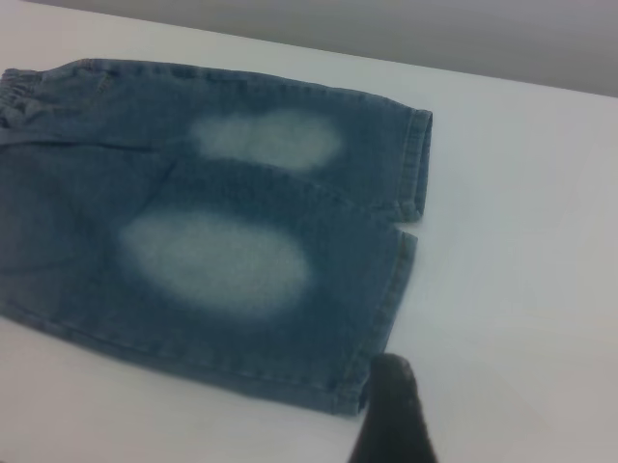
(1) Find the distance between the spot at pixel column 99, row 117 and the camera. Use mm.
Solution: About 657 mm
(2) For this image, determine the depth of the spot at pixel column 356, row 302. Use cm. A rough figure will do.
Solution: About 50 cm
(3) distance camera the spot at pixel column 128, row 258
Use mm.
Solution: About 525 mm
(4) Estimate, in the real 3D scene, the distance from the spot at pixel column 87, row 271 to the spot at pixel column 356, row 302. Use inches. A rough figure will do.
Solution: About 9 in
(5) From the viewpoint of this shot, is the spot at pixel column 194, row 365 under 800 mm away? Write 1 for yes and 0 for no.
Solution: 1
